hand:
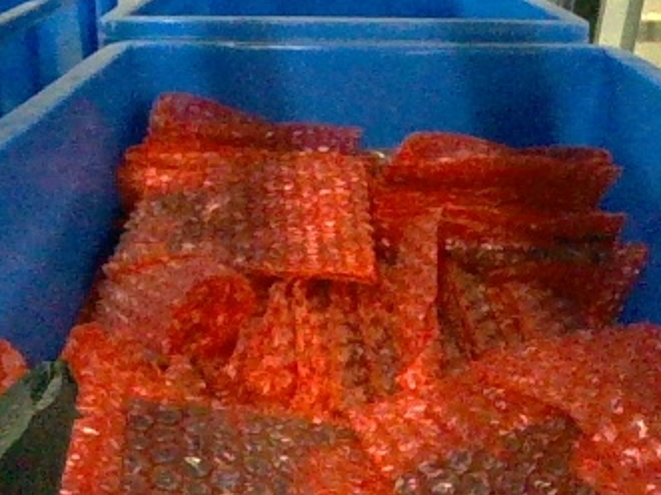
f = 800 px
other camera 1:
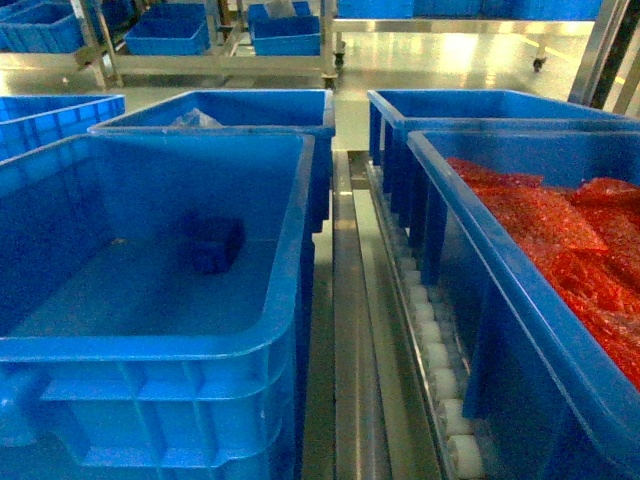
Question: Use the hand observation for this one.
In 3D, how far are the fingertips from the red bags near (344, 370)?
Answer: Around 24.1 centimeters

